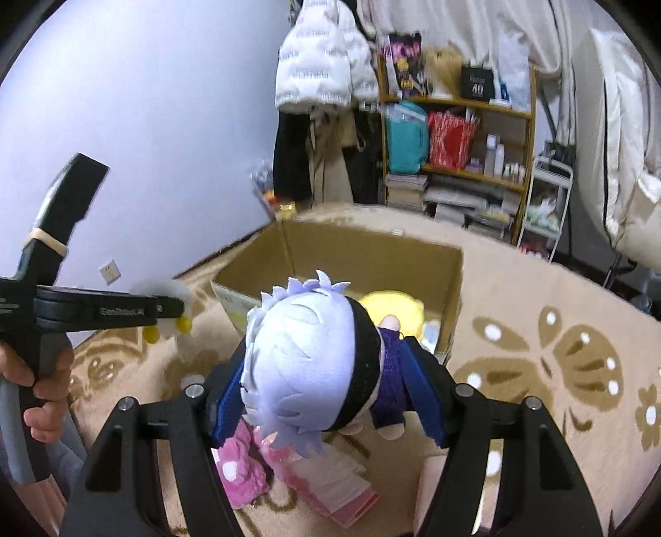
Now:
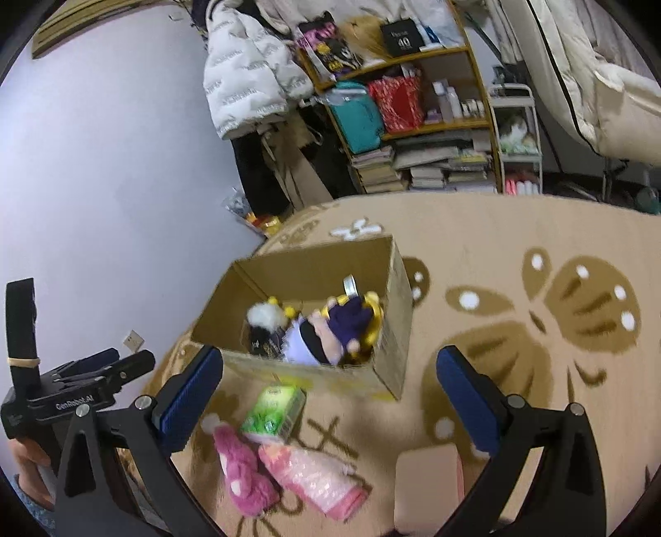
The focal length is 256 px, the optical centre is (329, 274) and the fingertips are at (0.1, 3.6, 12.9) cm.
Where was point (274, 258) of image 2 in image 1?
[328, 231]
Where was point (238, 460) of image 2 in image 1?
[237, 438]
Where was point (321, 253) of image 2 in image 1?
[382, 242]
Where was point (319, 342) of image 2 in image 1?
[373, 328]
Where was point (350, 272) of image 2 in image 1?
[403, 269]
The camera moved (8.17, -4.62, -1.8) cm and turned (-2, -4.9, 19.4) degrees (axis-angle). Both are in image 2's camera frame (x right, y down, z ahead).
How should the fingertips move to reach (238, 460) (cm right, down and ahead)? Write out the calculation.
Match in image 1: (237, 438)
Lens distortion: too large to triangulate
Estimated depth ~ 21.0 cm
Right of the camera ~ -10.0 cm
Down from the camera ~ 20.4 cm
Offset = (right, down, depth) - fingertips = (-10.0, 20.4, 21.0) - (0.1, 3.6, 12.9) = (-10.1, 16.8, 8.1) cm
Is that point where the fingertips would close? no
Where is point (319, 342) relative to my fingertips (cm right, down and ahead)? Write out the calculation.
Match in image 1: (373, 328)
Lens distortion: small
With the camera's turn undone = (373, 328) rotated by (2, 4.9, -19.4) degrees = (410, 298)
Parallax in x = 410 - 319 = 91 px
Pixels from centre = 410 - 329 = 81 px
Depth = (focal length * move right - pixels from centre * move ahead) / parallax = (256 * 8.17 - 81 * (-1.8)) / 91 = (2091.52 - (-145.8)) / 91 = 2237.32 / 91 = 24.6 cm
Right of the camera ~ -1.0 cm
Down from the camera ~ 6.7 cm
Offset = (right, down, depth) - fingertips = (-1.0, 6.7, 24.6) - (0.1, 3.6, 12.9) = (-1.1, 3.1, 11.7) cm
Is that point where the fingertips would close? no
